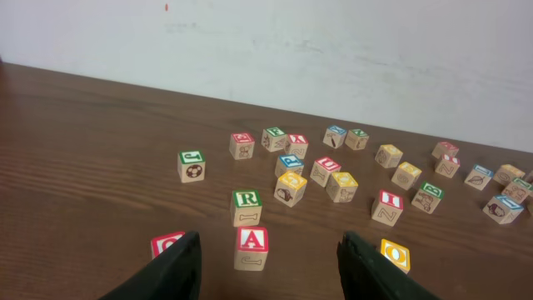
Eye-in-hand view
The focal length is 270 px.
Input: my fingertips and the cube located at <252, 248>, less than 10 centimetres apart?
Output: no
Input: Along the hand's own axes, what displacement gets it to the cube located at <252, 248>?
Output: 1.4 centimetres to the left, then 12.2 centimetres down, then 11.6 centimetres forward
